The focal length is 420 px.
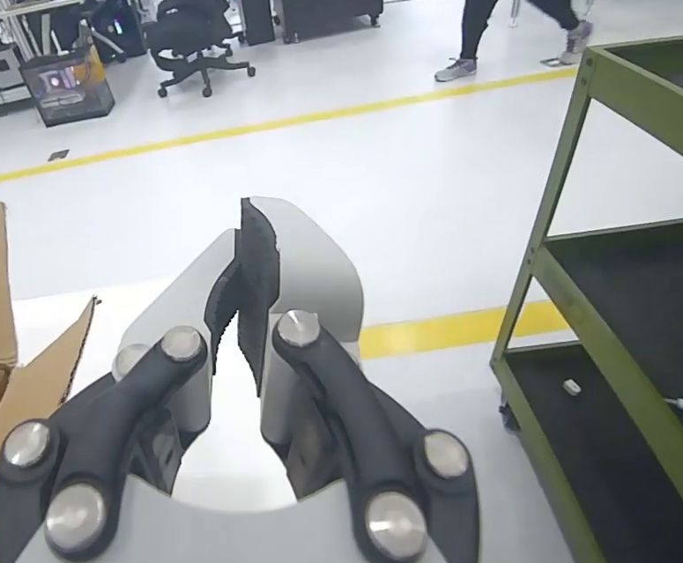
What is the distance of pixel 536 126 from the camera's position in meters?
2.03

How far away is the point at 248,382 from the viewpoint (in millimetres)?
442

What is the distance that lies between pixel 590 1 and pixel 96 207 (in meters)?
3.42

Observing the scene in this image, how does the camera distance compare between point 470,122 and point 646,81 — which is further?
point 470,122

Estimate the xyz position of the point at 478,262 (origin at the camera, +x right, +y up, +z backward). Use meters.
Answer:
(0.411, 0.055, -1.442)

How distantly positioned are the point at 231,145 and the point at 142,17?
2867 millimetres

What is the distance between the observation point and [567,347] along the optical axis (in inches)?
41.79

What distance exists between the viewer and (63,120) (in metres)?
2.43

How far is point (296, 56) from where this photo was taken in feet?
9.64

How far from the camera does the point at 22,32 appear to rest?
7.643ft

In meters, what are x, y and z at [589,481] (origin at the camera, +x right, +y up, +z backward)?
(0.439, -0.361, -0.882)

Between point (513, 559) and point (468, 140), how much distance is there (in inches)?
61.93

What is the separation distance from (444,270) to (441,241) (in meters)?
0.13

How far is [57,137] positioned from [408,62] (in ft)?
7.53

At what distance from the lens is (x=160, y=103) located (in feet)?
8.32

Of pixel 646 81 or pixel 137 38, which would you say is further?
pixel 137 38

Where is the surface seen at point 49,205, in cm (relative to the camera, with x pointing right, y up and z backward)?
(-140.1, 34.4, -176.0)

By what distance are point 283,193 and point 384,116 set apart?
788 mm

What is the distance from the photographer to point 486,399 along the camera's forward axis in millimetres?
1130

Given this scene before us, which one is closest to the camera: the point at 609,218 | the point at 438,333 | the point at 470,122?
the point at 438,333

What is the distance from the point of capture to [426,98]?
228.3 centimetres

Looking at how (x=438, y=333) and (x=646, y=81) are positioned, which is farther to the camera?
(x=438, y=333)

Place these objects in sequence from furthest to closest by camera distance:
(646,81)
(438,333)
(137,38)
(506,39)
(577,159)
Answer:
(137,38) → (506,39) → (577,159) → (438,333) → (646,81)
